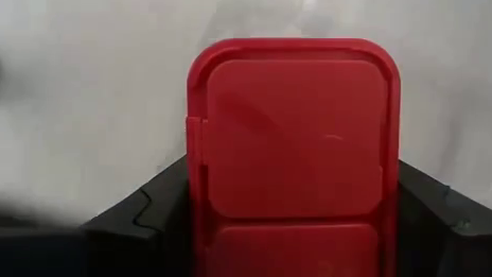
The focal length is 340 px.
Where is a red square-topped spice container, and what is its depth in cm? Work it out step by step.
Pixel: (294, 140)
Edges: (188, 165), (397, 165)
Size in pixels = 397 - 188 = 209 px
Actual size ≈ 4.6 cm
Depth = focal length * actual size / size in pixels = 340 * 4.6 / 209 = 7.5 cm
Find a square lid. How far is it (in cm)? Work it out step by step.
Pixel: (390, 175)
Edges: (188, 165), (397, 165)
Size in pixels = 397 - 188 = 209 px
Actual size ≈ 4.6 cm
Depth = focal length * actual size / size in pixels = 340 * 4.6 / 209 = 7.5 cm
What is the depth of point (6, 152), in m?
0.300
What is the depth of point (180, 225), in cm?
7.3
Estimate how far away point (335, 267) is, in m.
0.076
